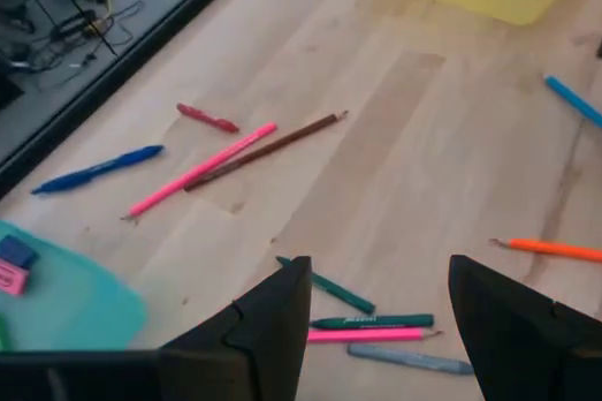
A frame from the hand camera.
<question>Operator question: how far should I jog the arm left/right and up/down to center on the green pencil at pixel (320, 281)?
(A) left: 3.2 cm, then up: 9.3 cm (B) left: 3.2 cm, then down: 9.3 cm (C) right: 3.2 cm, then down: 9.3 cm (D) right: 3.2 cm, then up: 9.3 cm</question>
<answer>(B) left: 3.2 cm, then down: 9.3 cm</answer>
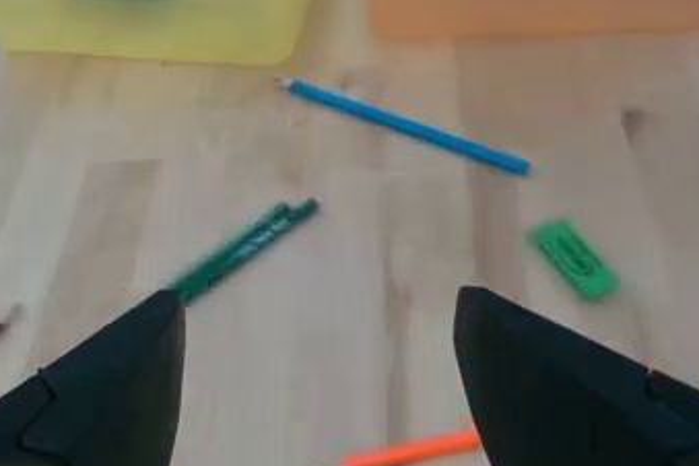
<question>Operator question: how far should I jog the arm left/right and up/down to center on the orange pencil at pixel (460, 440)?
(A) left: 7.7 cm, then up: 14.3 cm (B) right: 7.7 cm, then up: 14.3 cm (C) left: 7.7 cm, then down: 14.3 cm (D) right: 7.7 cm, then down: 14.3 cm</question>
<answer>(D) right: 7.7 cm, then down: 14.3 cm</answer>
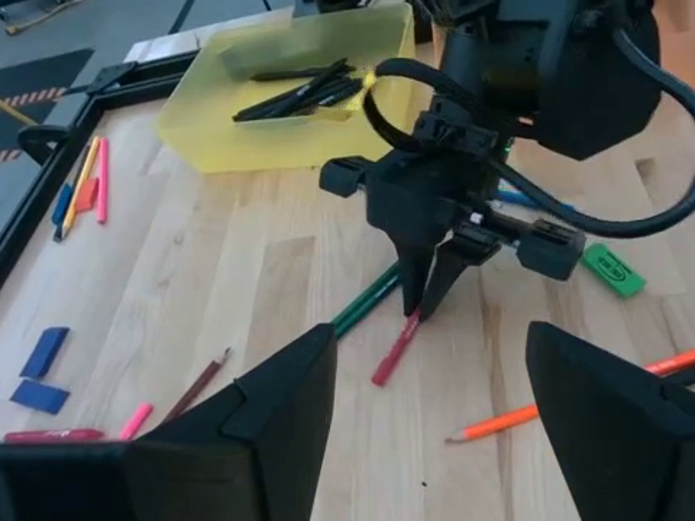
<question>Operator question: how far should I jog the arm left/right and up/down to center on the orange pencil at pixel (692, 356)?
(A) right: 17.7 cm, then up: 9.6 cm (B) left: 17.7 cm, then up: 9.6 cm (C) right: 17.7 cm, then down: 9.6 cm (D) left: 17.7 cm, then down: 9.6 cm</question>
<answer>(C) right: 17.7 cm, then down: 9.6 cm</answer>
